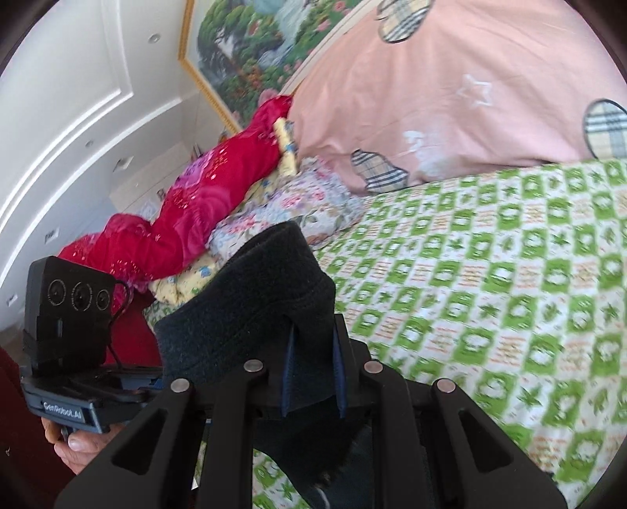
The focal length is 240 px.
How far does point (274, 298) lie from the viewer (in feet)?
0.354

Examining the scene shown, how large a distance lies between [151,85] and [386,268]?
2.288 meters

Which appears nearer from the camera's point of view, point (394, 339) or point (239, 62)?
point (394, 339)

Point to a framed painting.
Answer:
(251, 51)

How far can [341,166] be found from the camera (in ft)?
2.135

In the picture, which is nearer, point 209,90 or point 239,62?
point 239,62

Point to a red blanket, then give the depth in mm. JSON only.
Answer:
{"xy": [204, 204], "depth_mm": 596}

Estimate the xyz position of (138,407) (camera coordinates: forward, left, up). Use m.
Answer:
(0.086, 0.094, -0.081)

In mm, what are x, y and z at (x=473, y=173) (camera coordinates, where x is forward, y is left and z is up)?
(335, -286, 149)

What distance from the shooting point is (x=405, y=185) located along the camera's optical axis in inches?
18.90

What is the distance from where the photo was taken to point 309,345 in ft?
0.372

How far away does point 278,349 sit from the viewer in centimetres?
9.0

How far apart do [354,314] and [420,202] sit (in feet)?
0.807

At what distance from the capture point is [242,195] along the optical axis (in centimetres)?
65.9

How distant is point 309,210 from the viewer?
62.8 centimetres

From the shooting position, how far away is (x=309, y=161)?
2.234 feet

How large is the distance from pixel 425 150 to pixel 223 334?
1.493 feet

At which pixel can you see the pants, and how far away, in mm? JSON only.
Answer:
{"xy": [251, 313], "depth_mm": 106}

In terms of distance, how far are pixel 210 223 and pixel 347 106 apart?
454mm

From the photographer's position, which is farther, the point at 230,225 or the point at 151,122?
the point at 151,122
